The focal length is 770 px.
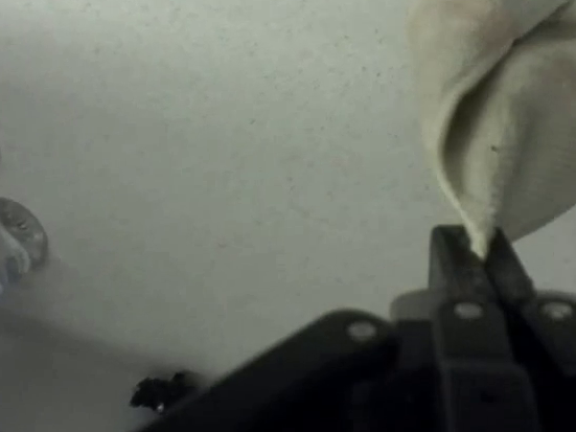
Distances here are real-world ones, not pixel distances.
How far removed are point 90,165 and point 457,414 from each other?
578mm

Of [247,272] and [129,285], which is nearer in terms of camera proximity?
[247,272]

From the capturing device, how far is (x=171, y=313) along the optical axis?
69.8cm

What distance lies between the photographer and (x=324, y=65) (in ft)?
1.66

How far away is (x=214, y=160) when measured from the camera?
1.924ft

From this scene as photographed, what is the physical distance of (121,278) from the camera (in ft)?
2.30

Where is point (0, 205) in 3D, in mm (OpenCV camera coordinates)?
(-258, -10, 704)

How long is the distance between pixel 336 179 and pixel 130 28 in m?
0.18

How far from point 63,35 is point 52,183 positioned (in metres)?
0.14

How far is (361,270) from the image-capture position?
58.7 centimetres

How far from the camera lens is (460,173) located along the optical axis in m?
0.16

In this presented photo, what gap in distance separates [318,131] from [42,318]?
0.39 m

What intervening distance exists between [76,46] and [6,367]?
370 millimetres

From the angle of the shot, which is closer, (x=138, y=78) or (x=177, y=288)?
(x=138, y=78)

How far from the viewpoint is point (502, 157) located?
6.16 inches

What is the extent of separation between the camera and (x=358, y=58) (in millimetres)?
494

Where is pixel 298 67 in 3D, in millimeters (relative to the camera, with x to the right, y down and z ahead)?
(7, -101, 515)

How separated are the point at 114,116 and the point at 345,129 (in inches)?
7.53

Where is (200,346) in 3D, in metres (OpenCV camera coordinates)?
(-0.079, 0.118, 0.709)

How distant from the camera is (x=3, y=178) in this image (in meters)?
0.69

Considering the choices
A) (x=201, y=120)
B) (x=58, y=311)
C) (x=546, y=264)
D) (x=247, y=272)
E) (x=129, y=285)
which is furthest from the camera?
(x=58, y=311)

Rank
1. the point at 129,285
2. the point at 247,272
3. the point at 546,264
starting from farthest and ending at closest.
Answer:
the point at 129,285
the point at 247,272
the point at 546,264

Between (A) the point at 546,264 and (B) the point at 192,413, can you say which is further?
(A) the point at 546,264
